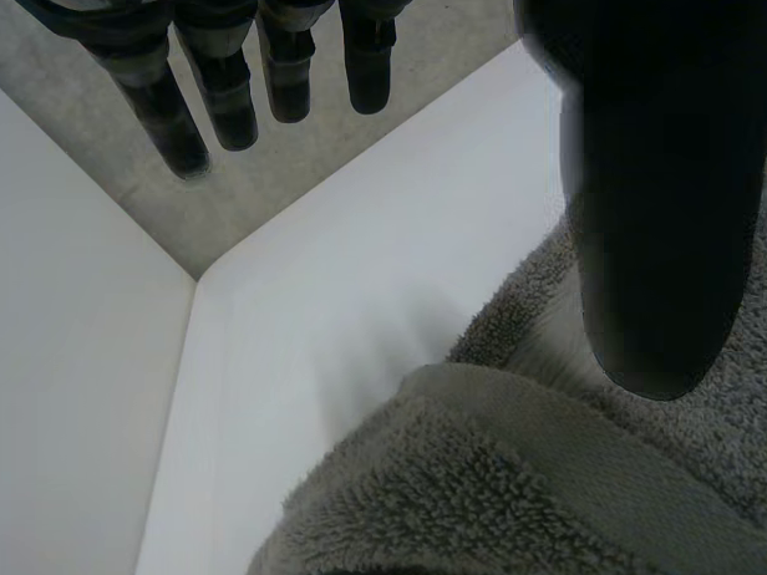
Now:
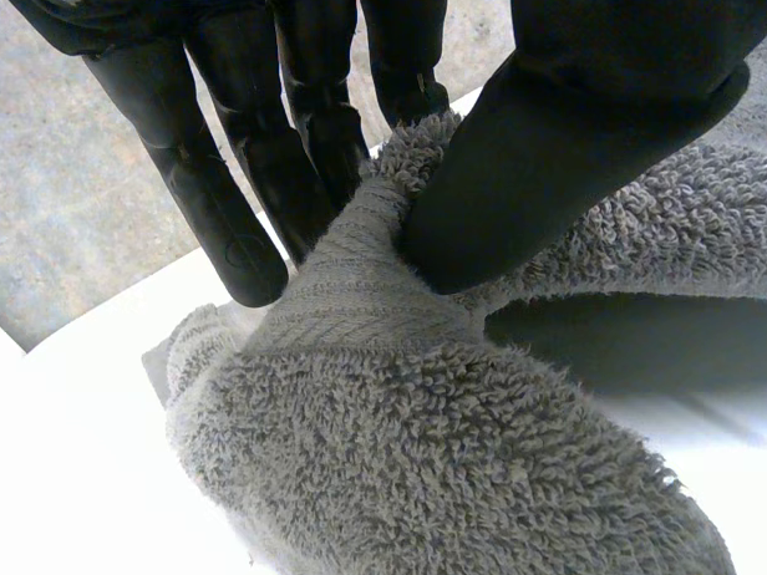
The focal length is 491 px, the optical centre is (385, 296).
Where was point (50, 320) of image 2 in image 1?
[211, 249]
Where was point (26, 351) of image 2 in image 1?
[194, 279]
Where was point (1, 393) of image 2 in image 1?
[194, 317]
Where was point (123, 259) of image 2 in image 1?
[272, 184]
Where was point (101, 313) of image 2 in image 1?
[260, 238]
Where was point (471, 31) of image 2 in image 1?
out of view
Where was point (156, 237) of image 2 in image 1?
[300, 159]
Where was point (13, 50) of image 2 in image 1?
out of view
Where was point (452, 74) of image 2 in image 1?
out of view
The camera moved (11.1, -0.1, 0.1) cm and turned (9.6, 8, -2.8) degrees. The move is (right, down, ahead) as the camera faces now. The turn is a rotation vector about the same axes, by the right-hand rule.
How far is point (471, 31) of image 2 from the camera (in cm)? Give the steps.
In image 1: out of view, so can't triangulate
Depth by eye: about 72.0 cm
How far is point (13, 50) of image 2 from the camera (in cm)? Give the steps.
In image 1: out of view, so can't triangulate
Depth by eye: about 54.9 cm
